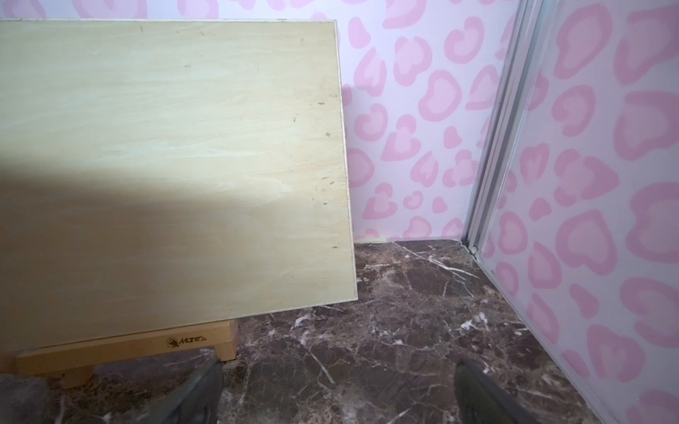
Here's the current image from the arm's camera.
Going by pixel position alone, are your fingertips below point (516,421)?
No.

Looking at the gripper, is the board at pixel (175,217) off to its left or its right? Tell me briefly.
Hmm, left.

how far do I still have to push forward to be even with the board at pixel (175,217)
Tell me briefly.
The board at pixel (175,217): 0.160 m.

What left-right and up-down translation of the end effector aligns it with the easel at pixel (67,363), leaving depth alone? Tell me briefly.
0.271 m left and 0.140 m down should do it.

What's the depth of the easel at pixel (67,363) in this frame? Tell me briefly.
Estimated at 0.234 m.

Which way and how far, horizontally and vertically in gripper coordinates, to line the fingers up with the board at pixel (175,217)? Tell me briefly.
Shift 0.177 m left and 0.028 m down.

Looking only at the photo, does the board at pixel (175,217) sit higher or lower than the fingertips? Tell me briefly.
In the photo, the board at pixel (175,217) appears higher than the fingertips.

